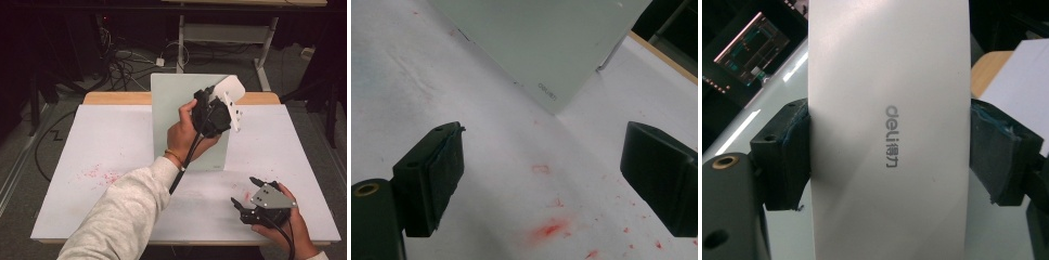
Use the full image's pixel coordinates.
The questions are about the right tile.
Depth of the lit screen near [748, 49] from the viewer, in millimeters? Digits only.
1293
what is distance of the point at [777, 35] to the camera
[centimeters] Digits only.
134.5
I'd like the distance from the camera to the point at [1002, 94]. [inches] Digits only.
15.5
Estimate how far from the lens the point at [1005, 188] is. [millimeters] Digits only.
77
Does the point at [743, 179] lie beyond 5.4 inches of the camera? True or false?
False.
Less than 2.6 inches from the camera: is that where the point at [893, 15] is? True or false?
False.
